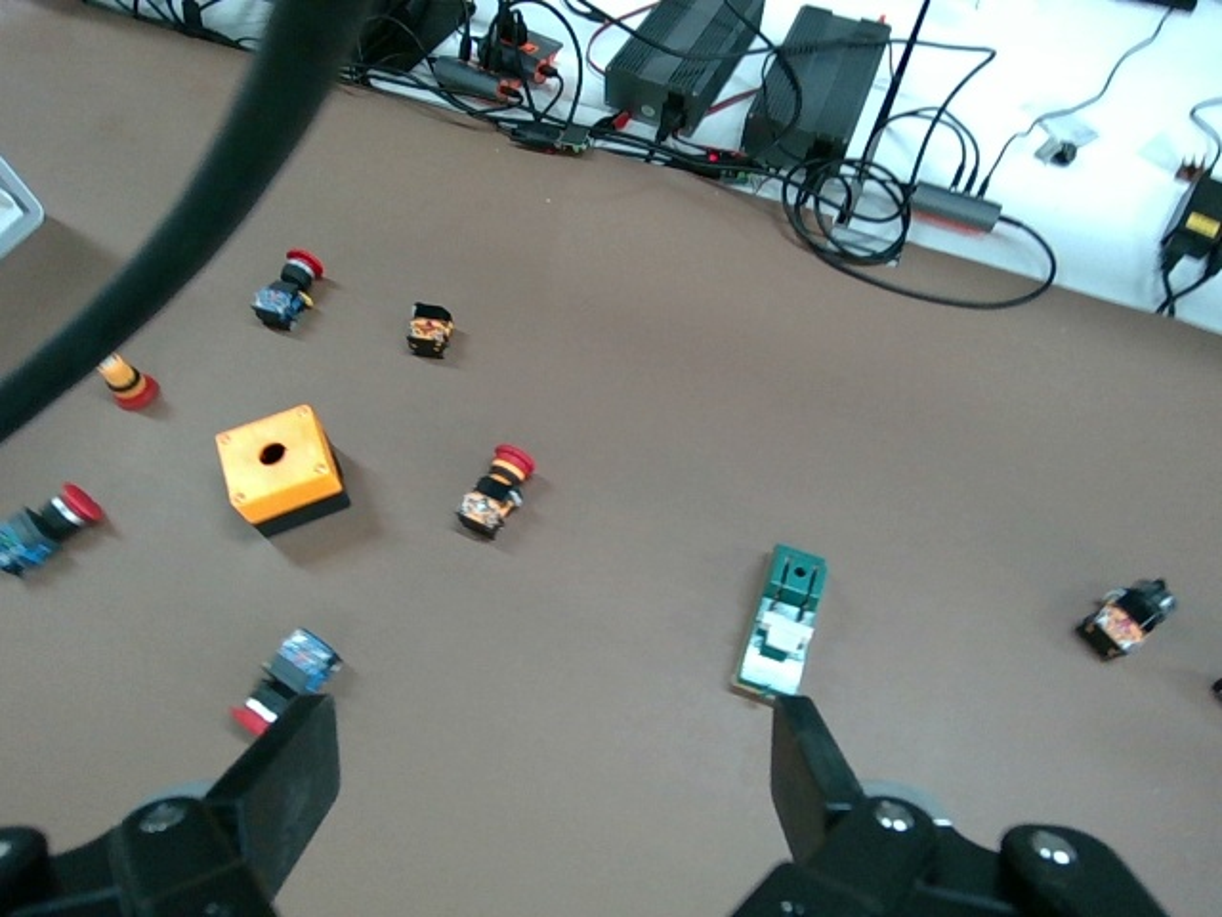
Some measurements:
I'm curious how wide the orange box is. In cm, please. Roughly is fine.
8
